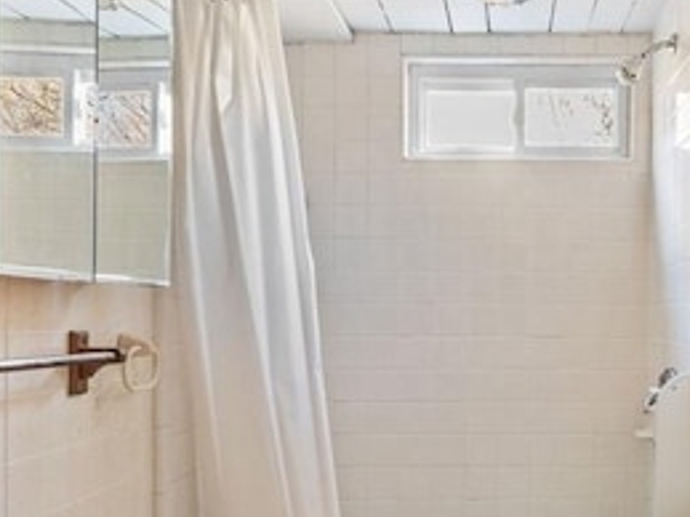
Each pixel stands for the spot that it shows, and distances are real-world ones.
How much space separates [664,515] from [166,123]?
1.57 metres

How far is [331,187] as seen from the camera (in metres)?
2.96

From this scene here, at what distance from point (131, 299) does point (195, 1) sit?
2.51ft

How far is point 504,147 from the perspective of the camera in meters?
2.91

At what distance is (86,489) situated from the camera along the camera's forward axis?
179 centimetres

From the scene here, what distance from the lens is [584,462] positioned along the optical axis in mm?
2691

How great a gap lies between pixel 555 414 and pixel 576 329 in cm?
31

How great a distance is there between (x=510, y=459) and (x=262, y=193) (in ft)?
4.23

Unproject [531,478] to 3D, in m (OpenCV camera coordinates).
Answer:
(0.65, 0.77, 2.72)

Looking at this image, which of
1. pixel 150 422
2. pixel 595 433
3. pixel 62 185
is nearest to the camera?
pixel 62 185

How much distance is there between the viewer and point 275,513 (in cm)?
207

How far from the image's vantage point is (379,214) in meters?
2.92

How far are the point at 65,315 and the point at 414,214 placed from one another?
142 centimetres

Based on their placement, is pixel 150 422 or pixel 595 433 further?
pixel 595 433

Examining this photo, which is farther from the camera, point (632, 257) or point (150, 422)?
point (632, 257)

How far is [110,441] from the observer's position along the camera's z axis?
6.22 feet

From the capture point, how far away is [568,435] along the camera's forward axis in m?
2.72

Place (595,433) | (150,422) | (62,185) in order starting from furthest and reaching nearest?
(595,433), (150,422), (62,185)

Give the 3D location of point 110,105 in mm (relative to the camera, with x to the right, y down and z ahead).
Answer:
(-457, -306, 1842)

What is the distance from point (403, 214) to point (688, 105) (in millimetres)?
1072

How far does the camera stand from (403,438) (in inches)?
112

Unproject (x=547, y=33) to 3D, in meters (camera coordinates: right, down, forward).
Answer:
(0.72, -0.79, 2.85)
